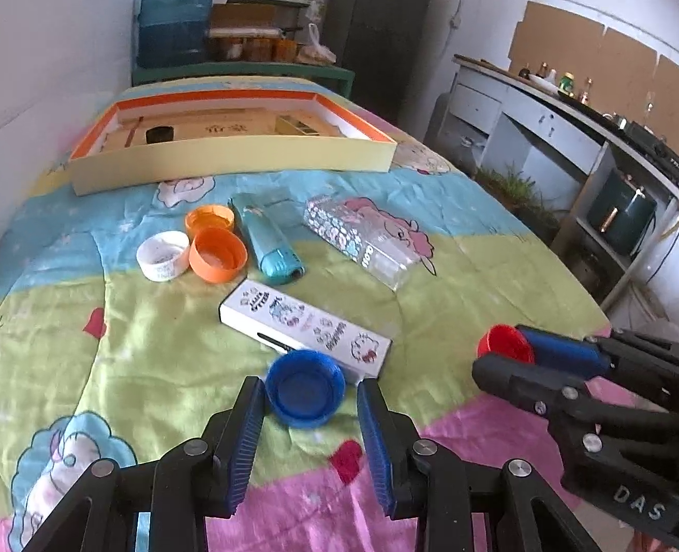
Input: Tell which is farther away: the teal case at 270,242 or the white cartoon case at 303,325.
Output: the teal case
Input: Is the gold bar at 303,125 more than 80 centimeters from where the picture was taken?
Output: no
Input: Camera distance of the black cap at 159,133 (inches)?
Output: ~10.5 inches
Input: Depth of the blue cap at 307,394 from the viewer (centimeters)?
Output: ~12.0 centimeters
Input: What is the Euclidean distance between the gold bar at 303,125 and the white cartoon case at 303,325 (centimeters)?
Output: ~26.6 centimeters
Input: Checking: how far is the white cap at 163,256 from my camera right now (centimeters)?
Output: ~15.4 centimeters
